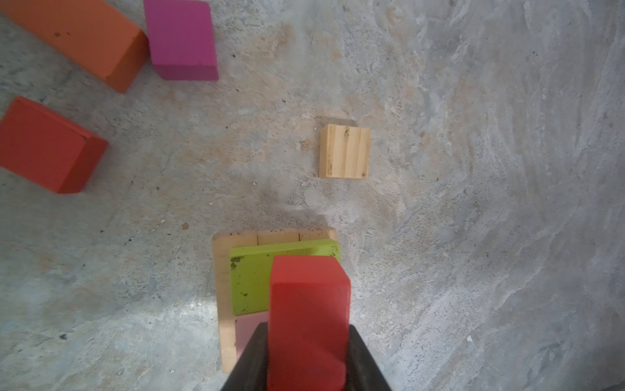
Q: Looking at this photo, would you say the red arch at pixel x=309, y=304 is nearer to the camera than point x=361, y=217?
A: Yes.
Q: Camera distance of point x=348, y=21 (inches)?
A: 5.8 in.
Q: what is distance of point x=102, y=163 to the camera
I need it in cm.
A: 11.7 cm.
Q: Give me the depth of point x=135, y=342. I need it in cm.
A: 12.7 cm.
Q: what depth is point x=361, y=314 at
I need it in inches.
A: 6.5 in.
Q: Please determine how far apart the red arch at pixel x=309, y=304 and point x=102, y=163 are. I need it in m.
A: 0.129 m.
